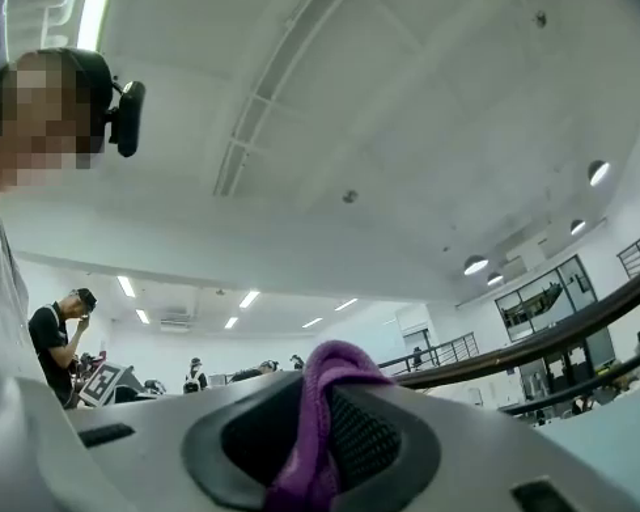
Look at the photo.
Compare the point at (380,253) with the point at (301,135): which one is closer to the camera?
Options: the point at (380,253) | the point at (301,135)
the point at (301,135)
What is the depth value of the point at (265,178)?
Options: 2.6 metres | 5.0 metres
2.6 metres
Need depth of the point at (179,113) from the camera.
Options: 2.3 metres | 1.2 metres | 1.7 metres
1.7 metres
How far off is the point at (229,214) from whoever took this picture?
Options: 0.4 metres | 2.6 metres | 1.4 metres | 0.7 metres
2.6 metres
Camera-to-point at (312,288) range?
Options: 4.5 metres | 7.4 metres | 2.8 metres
2.8 metres
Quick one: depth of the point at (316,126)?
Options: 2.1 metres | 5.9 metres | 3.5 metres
2.1 metres
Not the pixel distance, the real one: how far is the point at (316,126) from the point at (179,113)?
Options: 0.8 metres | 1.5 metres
1.5 metres
